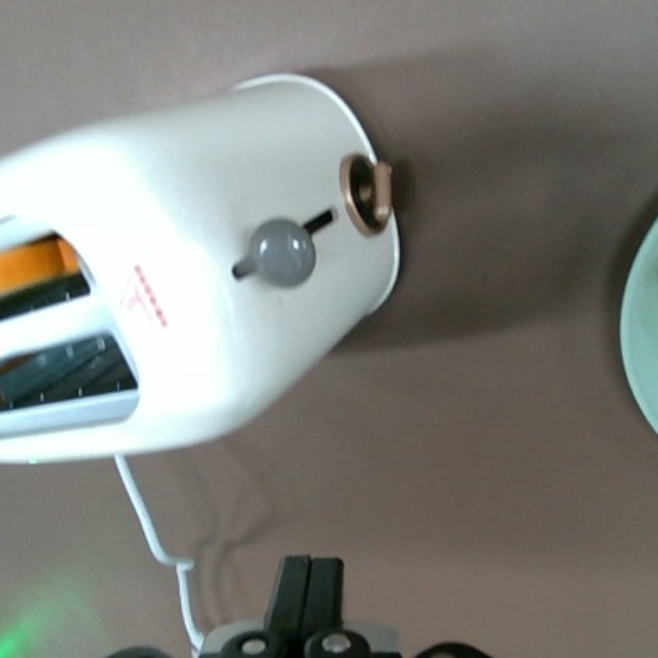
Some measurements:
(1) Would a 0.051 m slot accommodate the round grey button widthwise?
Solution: Yes
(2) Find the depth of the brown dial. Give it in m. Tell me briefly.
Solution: Along the camera's viewing axis, the brown dial is 0.30 m out.
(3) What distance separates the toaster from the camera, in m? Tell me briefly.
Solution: Relative to the camera, the toaster sits at a depth of 0.21 m.
